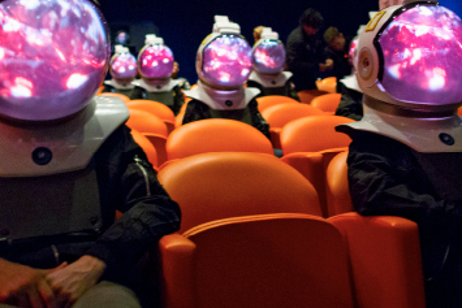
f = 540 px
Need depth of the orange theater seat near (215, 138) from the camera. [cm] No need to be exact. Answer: 232
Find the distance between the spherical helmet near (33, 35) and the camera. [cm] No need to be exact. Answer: 129
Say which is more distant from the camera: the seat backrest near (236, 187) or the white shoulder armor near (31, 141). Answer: seat backrest
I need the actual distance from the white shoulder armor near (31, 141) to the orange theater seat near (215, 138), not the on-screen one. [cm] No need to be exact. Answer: 111
